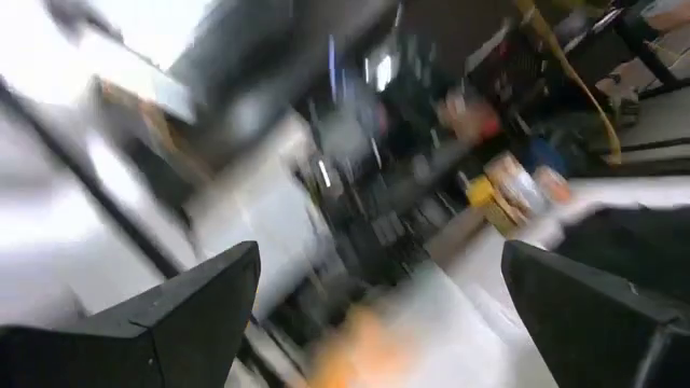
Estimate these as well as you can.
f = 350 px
From the viewpoint of this photo, pixel <331, 142> is 9.1 ft away.
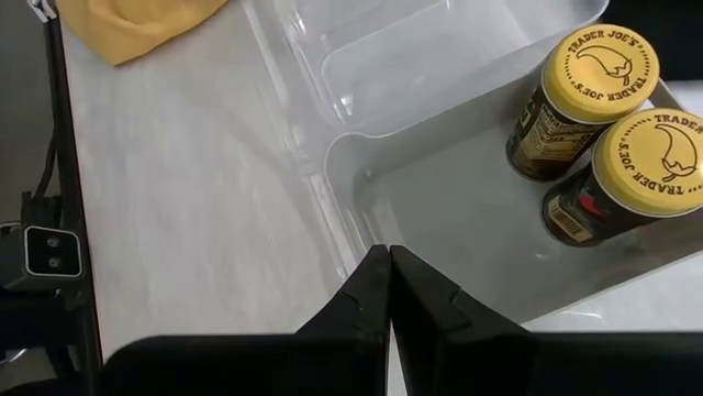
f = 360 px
From the viewpoint of this photo, pixel <600, 111> is 0.6 ft away.
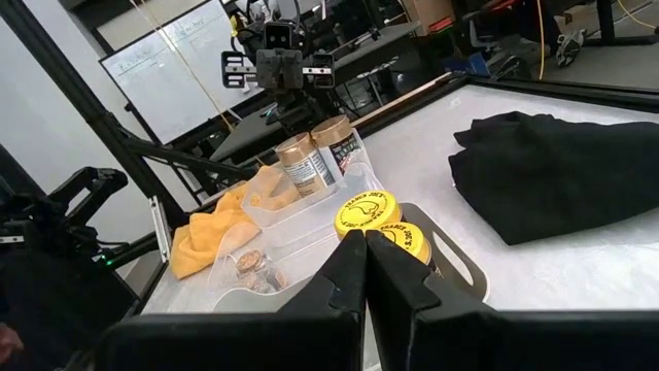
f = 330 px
From the viewpoint of this photo, pixel <307, 181> is 1.7 ft away.
